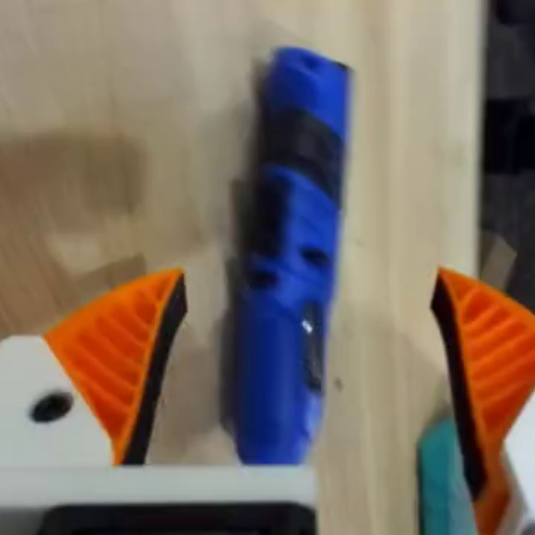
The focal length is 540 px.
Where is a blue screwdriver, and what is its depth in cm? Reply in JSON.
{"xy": [293, 268], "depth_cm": 19.9}
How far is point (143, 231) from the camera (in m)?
0.19
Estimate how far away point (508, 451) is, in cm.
11.8
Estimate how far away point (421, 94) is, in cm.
26.5
